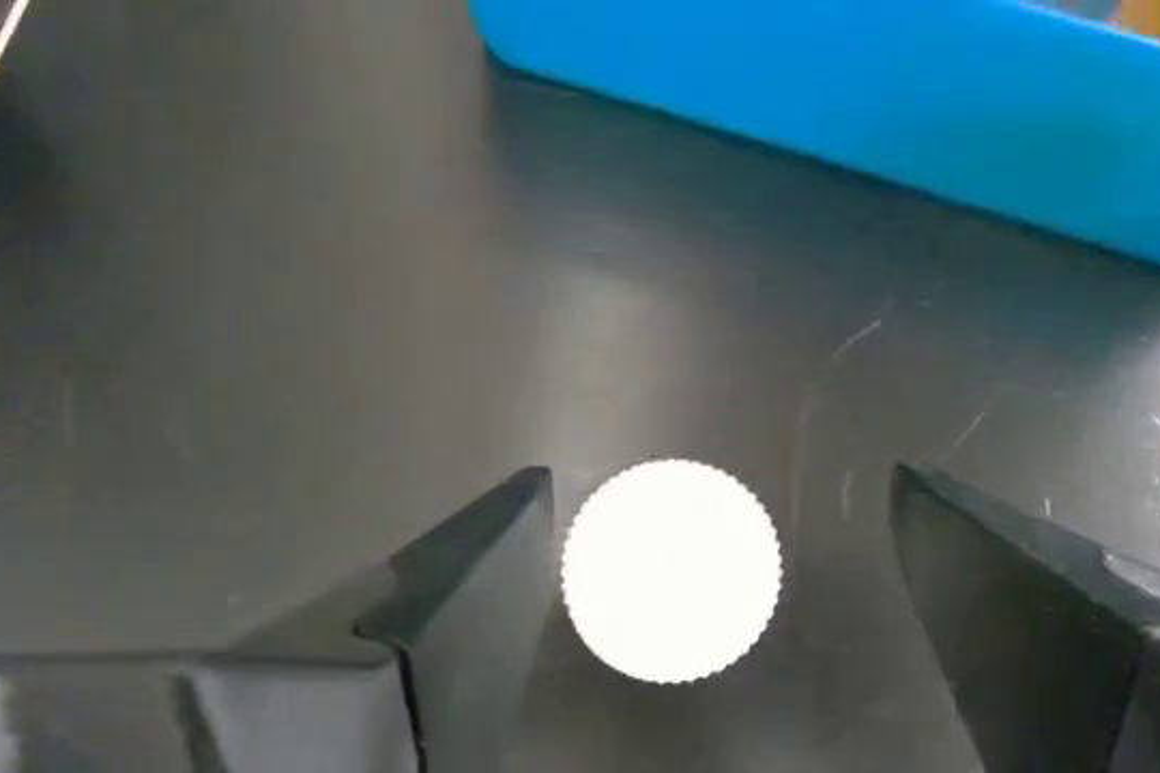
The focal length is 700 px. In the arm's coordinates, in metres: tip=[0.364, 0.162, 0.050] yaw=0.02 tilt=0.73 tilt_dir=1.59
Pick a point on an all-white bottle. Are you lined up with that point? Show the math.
All-white bottle: at (673, 570)
Spot straight below the gripper: (738, 499)
Error right in the picture ≈ -0.010 m
Error up in the picture ≈ -0.012 m
Picture right, in the arm's axes = (cos(yaw), sin(yaw)) = (cos(0.02), sin(0.02)) = (1.000, 0.020)
Picture up, in the arm's axes = (-sin(yaw), cos(yaw)) = (-0.020, 1.000)
Move = error right · picture right + error up · picture up = -0.010 · (1.000, 0.020) + (-0.012) · (-0.020, 1.000) = (-0.010, -0.012) m
Goal = tip + move = (0.364, 0.162) + (-0.010, -0.012) = (0.354, 0.150) m
Length of the move = √((-0.010)² + (-0.012)²) = 0.016 m
Lined up (within 0.02 m)? 0.016 < 0.02, so yes
